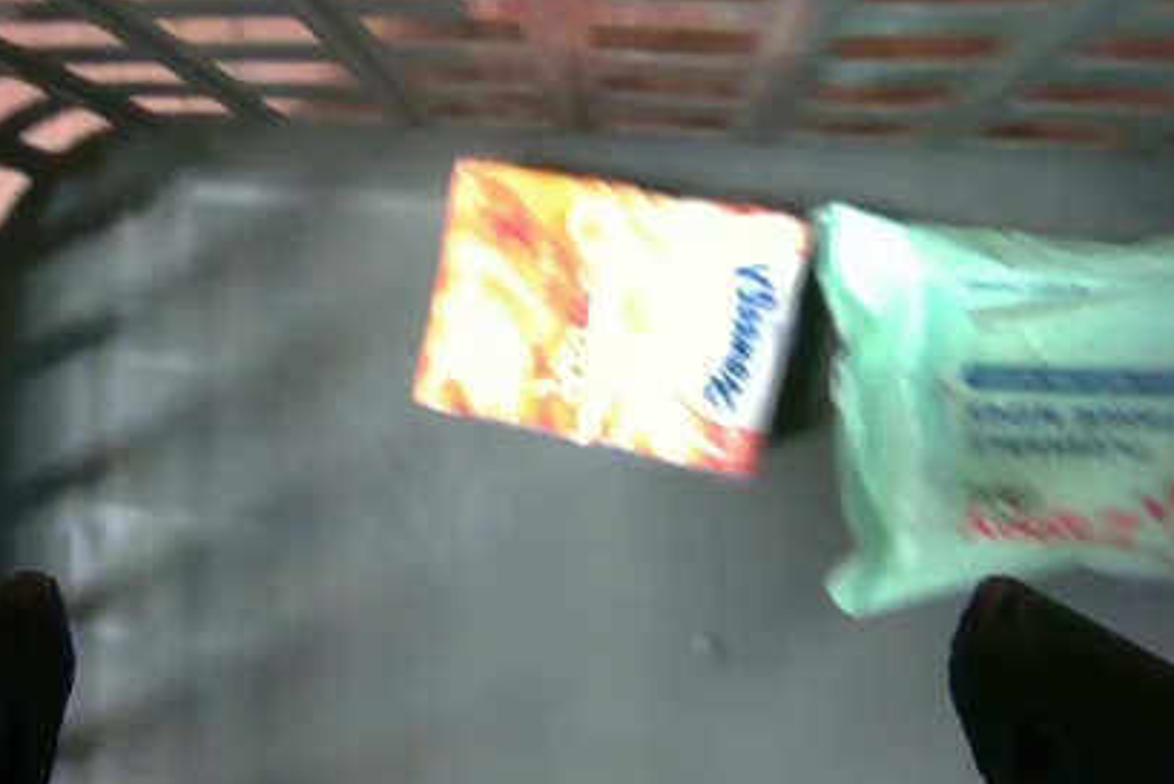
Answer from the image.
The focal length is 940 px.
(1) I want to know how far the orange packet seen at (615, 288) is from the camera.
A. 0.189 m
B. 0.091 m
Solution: A
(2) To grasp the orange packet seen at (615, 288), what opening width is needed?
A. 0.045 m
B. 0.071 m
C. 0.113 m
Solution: B
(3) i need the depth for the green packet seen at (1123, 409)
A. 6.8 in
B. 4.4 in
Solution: A
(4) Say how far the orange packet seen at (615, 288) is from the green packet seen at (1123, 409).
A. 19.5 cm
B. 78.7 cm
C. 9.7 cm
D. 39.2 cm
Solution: C
